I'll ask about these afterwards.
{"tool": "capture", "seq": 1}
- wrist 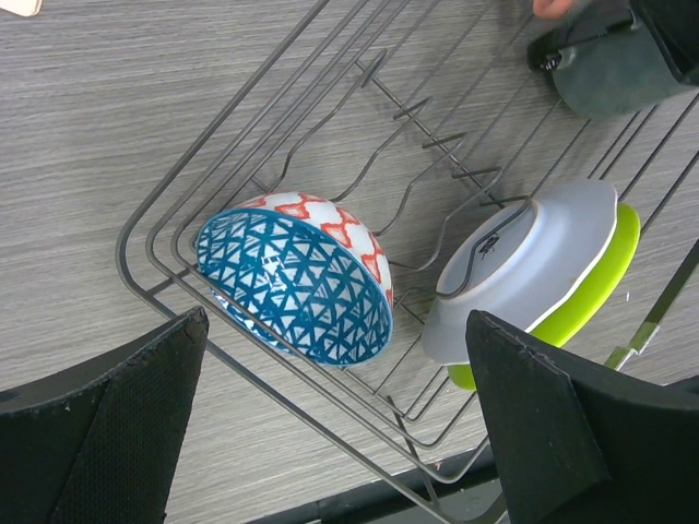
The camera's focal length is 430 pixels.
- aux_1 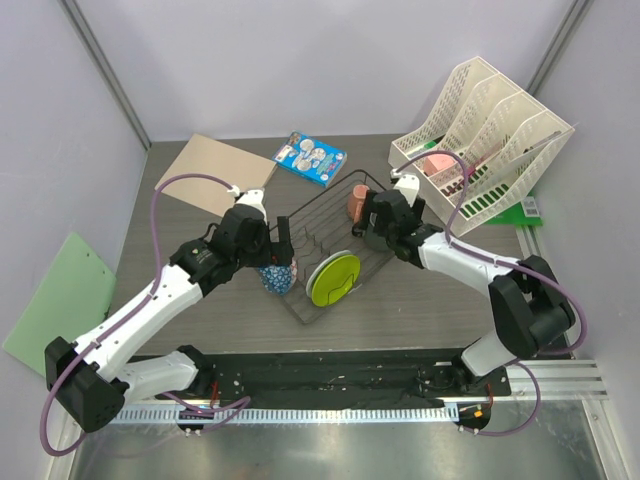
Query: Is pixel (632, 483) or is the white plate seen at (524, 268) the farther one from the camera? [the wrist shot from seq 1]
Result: white plate seen at (524, 268)
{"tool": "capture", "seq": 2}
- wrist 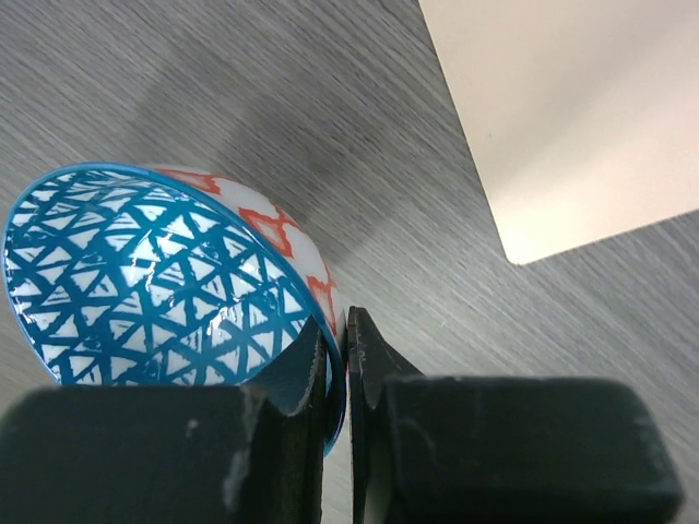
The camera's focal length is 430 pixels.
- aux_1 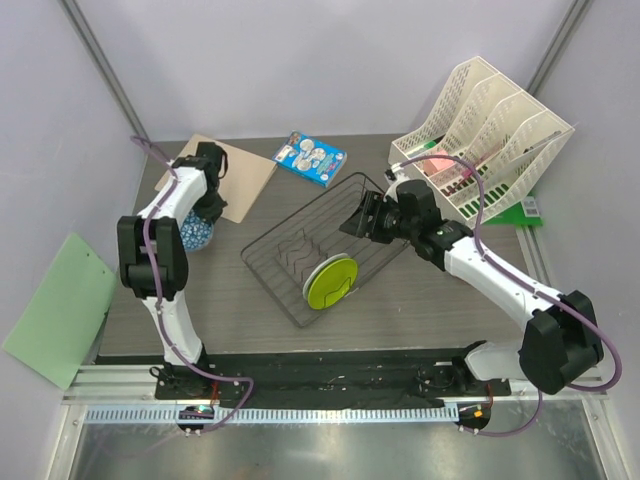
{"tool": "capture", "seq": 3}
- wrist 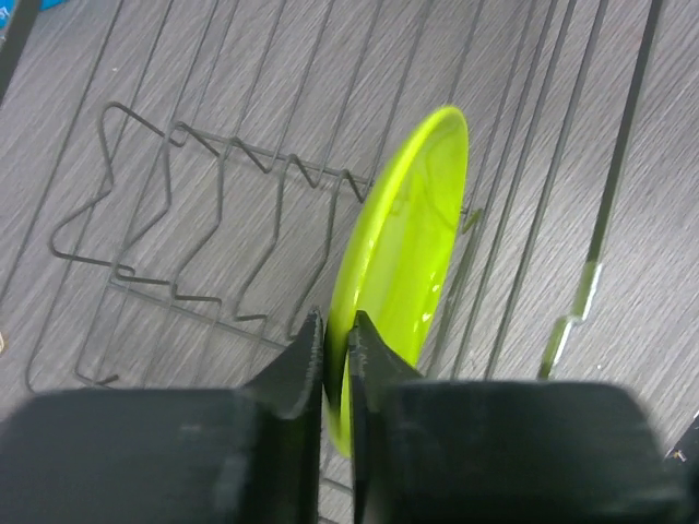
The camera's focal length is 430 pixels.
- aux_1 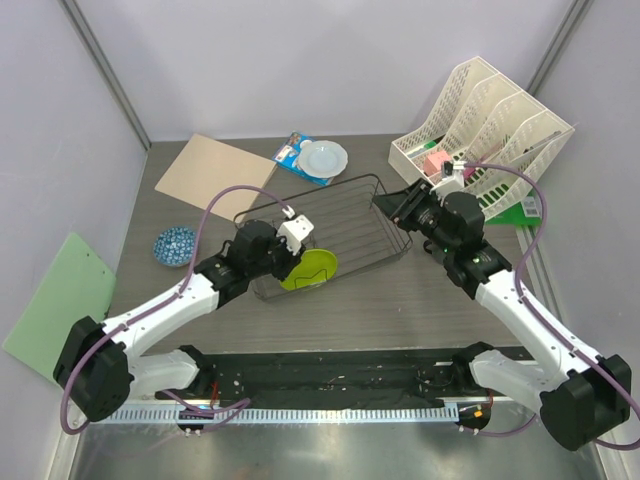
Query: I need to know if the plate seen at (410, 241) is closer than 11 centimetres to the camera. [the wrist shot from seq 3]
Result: No
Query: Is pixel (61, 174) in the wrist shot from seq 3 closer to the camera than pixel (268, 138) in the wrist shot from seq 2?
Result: No
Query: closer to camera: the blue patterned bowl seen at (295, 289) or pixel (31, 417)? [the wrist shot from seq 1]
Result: pixel (31, 417)
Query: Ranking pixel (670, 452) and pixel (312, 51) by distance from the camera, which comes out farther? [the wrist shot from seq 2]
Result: pixel (670, 452)
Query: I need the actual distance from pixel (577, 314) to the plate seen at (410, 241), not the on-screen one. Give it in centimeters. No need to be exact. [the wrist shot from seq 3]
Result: 13
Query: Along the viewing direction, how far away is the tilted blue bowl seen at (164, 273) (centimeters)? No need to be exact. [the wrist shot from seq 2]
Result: 17
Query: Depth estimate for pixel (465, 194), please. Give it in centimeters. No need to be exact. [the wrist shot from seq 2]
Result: 19
